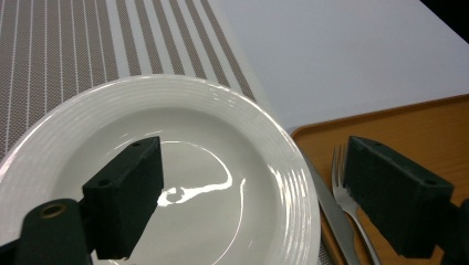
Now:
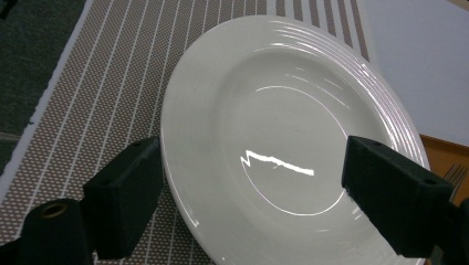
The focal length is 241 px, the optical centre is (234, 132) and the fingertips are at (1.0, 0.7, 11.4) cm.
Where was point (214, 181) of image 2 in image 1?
out of view
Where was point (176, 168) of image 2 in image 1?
out of view
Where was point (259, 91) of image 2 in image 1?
[112, 151]
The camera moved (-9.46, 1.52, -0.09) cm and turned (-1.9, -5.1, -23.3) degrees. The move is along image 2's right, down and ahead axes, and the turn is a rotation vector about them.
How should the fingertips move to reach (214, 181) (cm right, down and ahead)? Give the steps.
In image 1: out of view, so can't triangulate
Depth by eye ≈ 13.8 cm
Right of the camera = (x − centre x) × depth ÷ focal length = (214 − 234) × 13.8 ÷ 241 = -1.1 cm
Down from the camera = (y − centre y) × depth ÷ focal length = (181 − 132) × 13.8 ÷ 241 = 2.8 cm
Offset = (right, down, depth) − fingertips = (-1.1, 2.8, 13.8) − (1.0, 0.7, 11.4) = (-2.1, 2.1, 2.4) cm
Between the fingers? no
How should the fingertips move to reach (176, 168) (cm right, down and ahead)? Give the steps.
In image 1: out of view, so can't triangulate
Depth by eye ≈ 12.7 cm
Right of the camera = (x − centre x) × depth ÷ focal length = (176 − 234) × 12.7 ÷ 241 = -3.1 cm
Down from the camera = (y − centre y) × depth ÷ focal length = (168 − 132) × 12.7 ÷ 241 = 1.9 cm
Offset = (right, down, depth) − fingertips = (-3.1, 1.9, 12.7) − (1.0, 0.7, 11.4) = (-4.1, 1.2, 1.3) cm
Between the fingers? maybe
